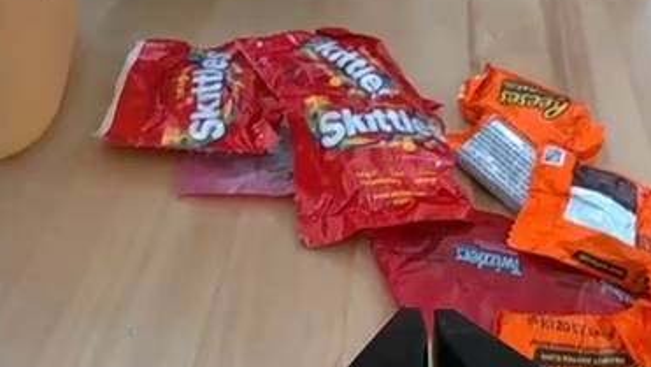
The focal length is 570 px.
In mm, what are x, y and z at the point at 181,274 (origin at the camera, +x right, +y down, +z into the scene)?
(-51, 33, 206)

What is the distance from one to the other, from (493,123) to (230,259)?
0.130 meters

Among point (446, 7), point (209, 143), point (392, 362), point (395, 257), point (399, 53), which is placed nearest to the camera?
point (392, 362)

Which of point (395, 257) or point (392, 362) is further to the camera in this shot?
point (395, 257)

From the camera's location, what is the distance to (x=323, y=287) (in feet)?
0.678

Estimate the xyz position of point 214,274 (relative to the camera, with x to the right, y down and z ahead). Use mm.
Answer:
(-39, 33, 207)

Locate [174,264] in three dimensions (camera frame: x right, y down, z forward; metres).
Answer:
(-0.054, 0.029, 0.209)

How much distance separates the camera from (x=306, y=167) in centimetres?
23.1

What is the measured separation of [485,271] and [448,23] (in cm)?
18.1

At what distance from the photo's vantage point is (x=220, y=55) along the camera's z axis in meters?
0.273

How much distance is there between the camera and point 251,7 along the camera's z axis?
32.7 cm

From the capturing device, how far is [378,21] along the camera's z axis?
0.329 metres

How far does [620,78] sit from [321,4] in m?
0.175

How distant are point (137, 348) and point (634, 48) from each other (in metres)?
0.322

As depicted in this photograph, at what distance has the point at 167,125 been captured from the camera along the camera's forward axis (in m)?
0.241

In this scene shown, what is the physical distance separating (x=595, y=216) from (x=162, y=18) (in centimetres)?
23.5

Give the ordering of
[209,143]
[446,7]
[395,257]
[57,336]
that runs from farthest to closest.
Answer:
[446,7] → [209,143] → [395,257] → [57,336]

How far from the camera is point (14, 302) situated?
0.638 feet

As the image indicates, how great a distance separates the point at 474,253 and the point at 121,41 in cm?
20.0

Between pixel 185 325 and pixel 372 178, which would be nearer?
pixel 185 325

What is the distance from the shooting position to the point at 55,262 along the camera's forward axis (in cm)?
20.6

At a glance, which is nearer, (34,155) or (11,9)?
(11,9)

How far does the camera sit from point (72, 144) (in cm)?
24.5
